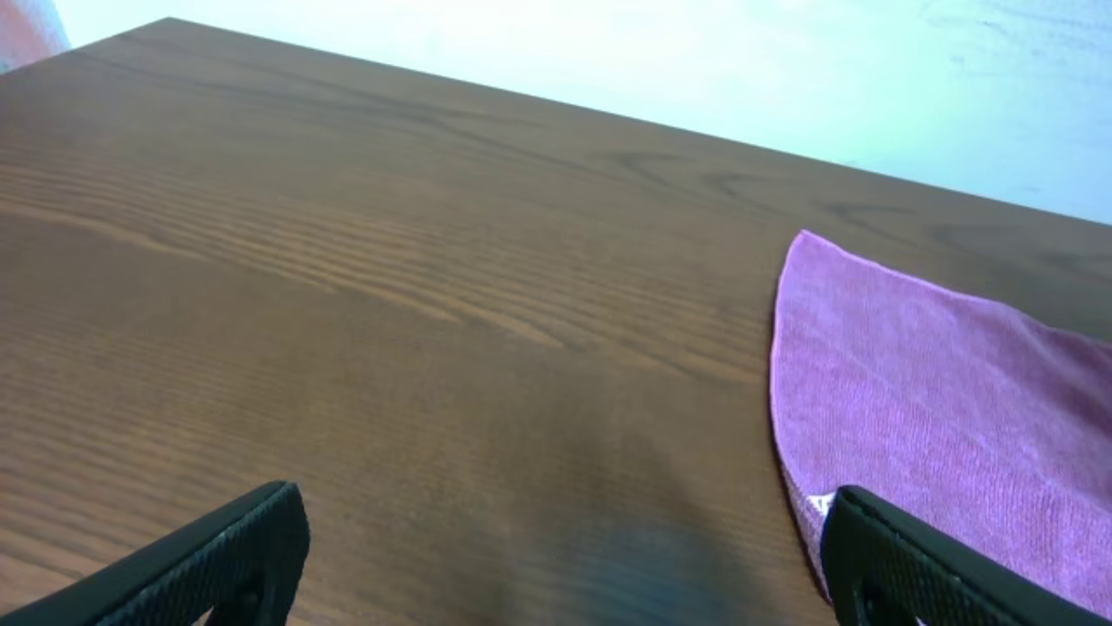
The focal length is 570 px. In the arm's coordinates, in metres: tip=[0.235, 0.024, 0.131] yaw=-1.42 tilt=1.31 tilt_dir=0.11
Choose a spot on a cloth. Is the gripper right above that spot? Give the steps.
Cloth: pixel (944, 399)
Spot straight below the gripper: below the image
Gap right in the image: about 0.257 m
Gap up in the image: about 0.172 m
Image right, in the arm's axes = (cos(yaw), sin(yaw)) = (cos(-1.42), sin(-1.42)) = (0.150, -0.989)
Image up, in the arm's axes = (-sin(yaw), cos(yaw)) = (0.989, 0.150)
Move = gap right * image right + gap up * image up = 0.257 * (0.150, -0.989) + 0.172 * (0.989, 0.150) = (0.209, -0.228) m
New position = tip + move = (0.235, 0.024) + (0.209, -0.228) = (0.444, -0.204) m
Distance to move = sqrt(0.209^2 + (-0.228)^2) = 0.309 m
Lined up (within 0.02 m)? 0.309 >= 0.02, so no
